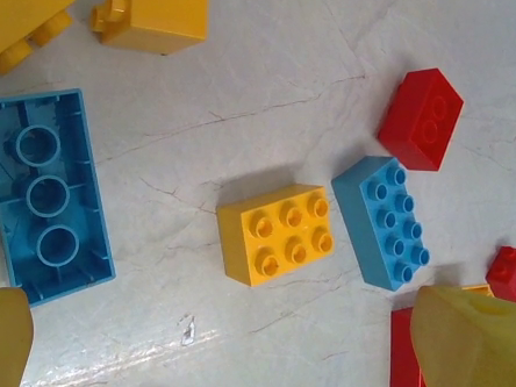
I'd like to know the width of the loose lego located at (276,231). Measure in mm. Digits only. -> 35
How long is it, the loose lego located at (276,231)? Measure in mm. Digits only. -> 51
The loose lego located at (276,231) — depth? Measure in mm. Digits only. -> 193
